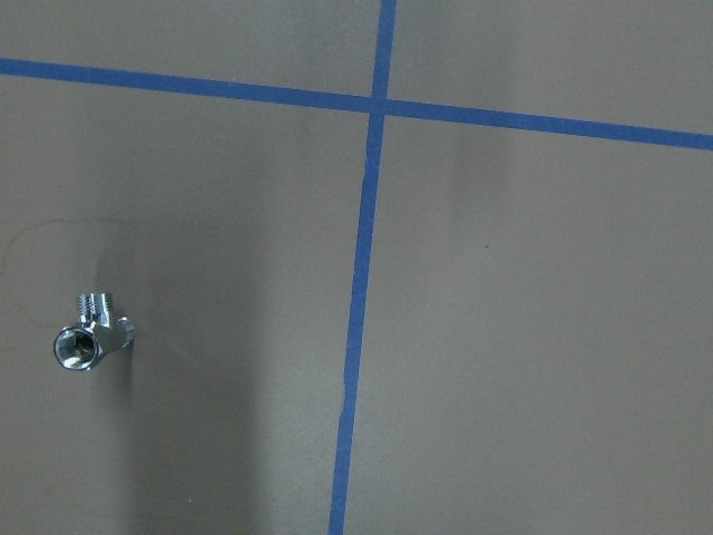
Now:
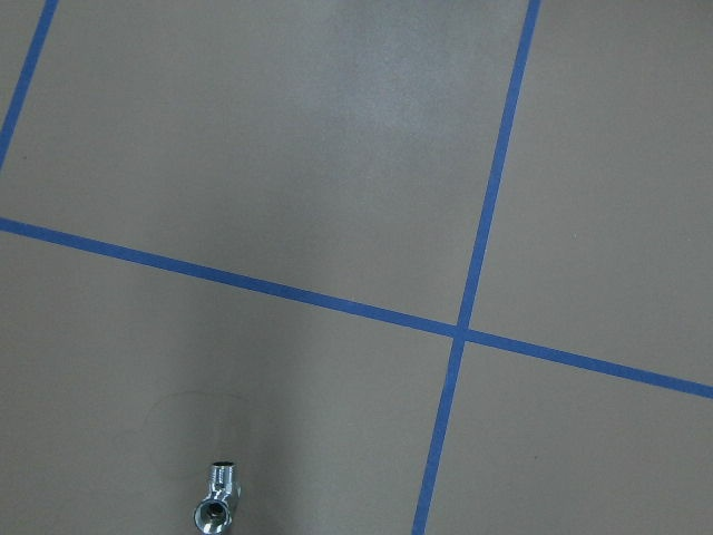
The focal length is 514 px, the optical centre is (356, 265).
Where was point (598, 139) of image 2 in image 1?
out of view
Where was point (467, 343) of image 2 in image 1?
[387, 118]
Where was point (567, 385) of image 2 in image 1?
[519, 154]
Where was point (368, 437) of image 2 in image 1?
[280, 247]
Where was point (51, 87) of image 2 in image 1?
out of view
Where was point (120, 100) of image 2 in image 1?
out of view
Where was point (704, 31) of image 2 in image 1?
out of view
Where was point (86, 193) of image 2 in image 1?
out of view
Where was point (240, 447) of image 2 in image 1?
[126, 278]
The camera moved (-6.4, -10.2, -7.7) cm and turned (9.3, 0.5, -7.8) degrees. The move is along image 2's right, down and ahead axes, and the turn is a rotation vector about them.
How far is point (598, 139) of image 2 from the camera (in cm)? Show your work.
Match in image 1: out of view, so can't triangulate
Depth: about 44.9 cm
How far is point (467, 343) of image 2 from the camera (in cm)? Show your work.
Match in image 1: (387, 118)
Lens distortion: small
Without the rotation = (387, 118) rotated by (-9.3, -0.5, 7.8) degrees = (395, 210)
Shift in y = 210 - 343 = -133 px
Pixels from centre = 210 - 265 = -55 px
Depth = (focal length * move down - pixels from centre * move ahead) / shift = (514 * (-10.2) - (-55) * (-7.7)) / (-133) = (-5242.8 - 423.5) / (-133) = -5666.3 / (-133) = 42.6 cm
